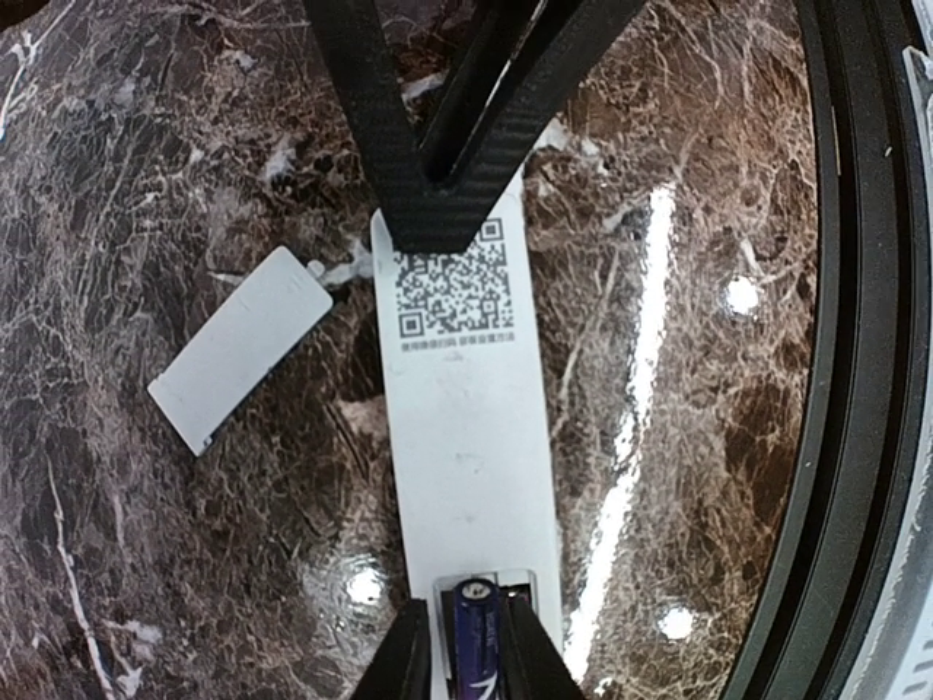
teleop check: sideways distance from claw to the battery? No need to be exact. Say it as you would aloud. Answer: Right three millimetres.
